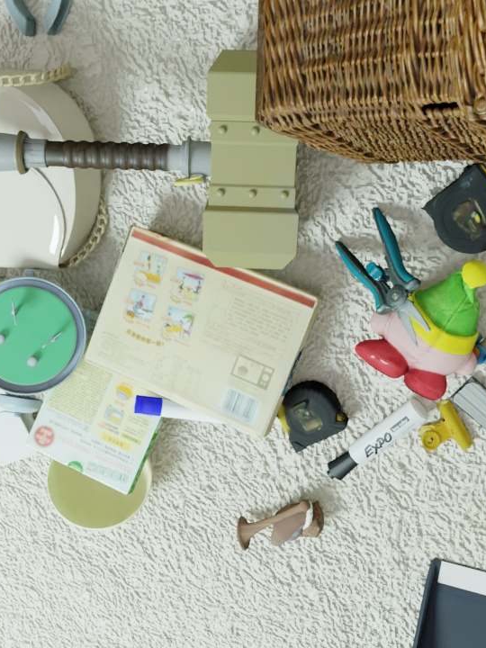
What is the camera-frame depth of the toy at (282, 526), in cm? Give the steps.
Opposite edges: (237, 536), (323, 515)
True size across the line of sight ≈ 9.8 cm
Apparent size = √((323 − 237)² + (536 − 515)²) = 89 px
Focal length ≈ 830 px
Depth = focal length × true size / apparent size = 830 × 9.8 / 89 = 91.4 cm
